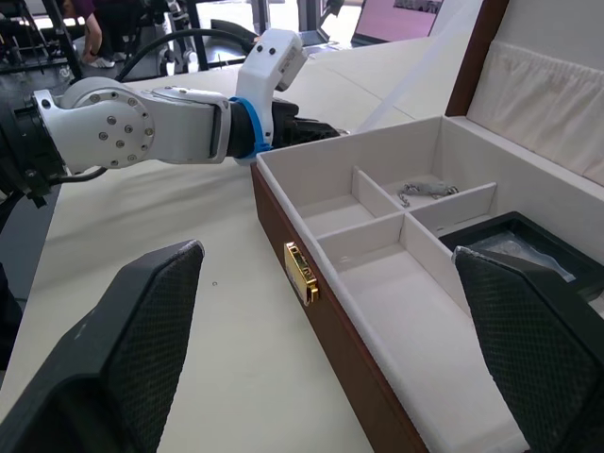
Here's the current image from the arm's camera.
<question>Is the point at x=554, y=330 nearer to the camera than the point at x=248, y=99, or the other way round?</question>
<answer>The point at x=554, y=330 is nearer the lens.</answer>
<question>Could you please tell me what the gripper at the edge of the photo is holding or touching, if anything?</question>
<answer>The gripper isn't holding anything between its fingers.</answer>
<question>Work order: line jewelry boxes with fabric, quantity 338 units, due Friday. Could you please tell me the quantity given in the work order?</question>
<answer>338 units</answer>
<question>Of the point at x=449, y=295 and the gold clasp at x=302, y=273, which one is farther from the camera?</question>
<answer>Farther: the point at x=449, y=295</answer>
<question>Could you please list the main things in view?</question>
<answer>Robot arm, compartmented box, gold clasp, chain, black tray, table, laptop</answer>
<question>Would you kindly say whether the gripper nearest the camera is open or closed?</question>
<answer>It is open.</answer>
